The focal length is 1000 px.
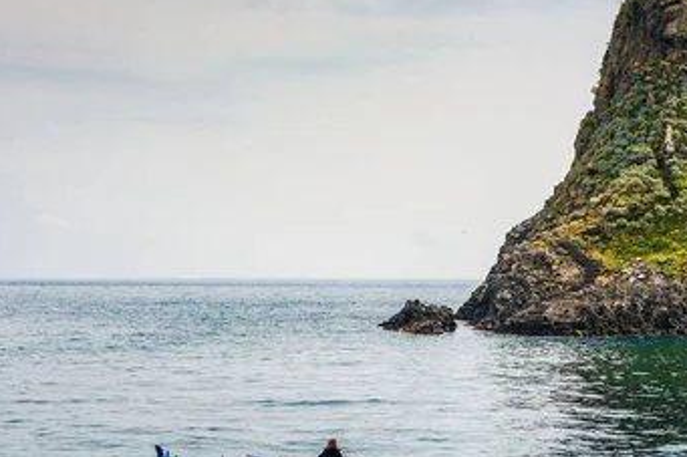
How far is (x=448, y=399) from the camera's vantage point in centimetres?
7595

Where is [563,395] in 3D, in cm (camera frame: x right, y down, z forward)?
(1707, 1301, 7663)

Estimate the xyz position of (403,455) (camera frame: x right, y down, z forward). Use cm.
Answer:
(334, 1260, 5458)

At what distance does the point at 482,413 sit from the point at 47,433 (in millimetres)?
29015

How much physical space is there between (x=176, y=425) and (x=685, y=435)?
32071 millimetres

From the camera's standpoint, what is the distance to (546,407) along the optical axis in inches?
2774

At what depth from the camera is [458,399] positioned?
75.9m

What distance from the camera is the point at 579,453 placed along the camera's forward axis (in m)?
53.8

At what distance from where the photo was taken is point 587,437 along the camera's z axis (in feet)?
193

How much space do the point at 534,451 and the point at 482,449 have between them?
118 inches

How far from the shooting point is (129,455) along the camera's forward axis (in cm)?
5446

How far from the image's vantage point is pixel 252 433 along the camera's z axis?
6212cm

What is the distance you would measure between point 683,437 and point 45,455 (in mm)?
36646

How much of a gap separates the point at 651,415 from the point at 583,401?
7.38 metres

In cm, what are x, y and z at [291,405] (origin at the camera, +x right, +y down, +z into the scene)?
(-392, 1332, 7448)

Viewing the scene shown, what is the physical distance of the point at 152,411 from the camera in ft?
233

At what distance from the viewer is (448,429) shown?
63.1 meters
